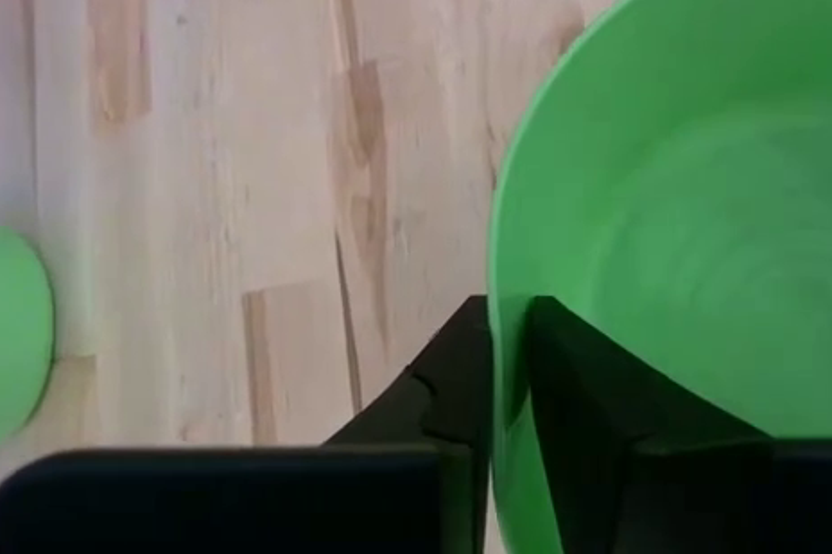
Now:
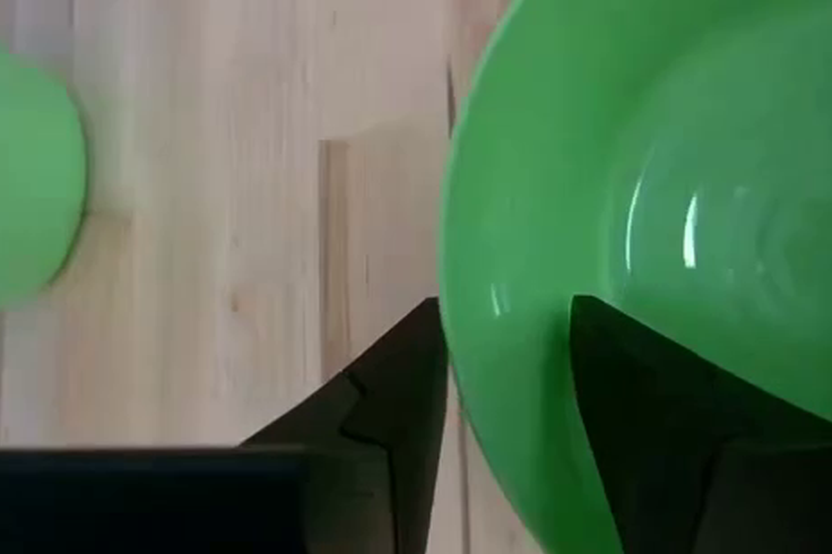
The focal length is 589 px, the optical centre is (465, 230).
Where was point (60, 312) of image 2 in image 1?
[36, 448]
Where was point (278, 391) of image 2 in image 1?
hidden
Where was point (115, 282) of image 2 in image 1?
[83, 418]
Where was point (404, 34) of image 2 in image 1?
[301, 203]
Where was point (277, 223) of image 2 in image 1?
[213, 362]
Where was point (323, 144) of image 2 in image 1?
[246, 295]
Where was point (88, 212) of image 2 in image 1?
[56, 359]
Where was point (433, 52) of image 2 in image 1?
[323, 219]
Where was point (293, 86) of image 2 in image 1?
[219, 246]
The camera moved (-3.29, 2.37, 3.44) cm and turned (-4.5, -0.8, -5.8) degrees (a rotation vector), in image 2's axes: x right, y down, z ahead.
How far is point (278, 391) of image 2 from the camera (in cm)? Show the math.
Match in image 1: hidden, so can't triangulate
Depth ≈ 17.0 cm
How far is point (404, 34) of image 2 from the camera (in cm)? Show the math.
Match in image 1: (301, 203)
Lens distortion: small
Corrected for the turn = (301, 203) rotated by (4.5, 0.8, 5.8) degrees = (314, 140)
Parallax in y = 140 − 34 = 106 px
Pixels from centre = 140 − 230 = -90 px
Depth = (focal length × move down − pixels from centre × move ahead) / parallax = (589 × 2.37 − (-90) × 3.44) / 106 = (1395.93 − (-309.6)) / 106 = 1705.53 / 106 = 16.1 cm
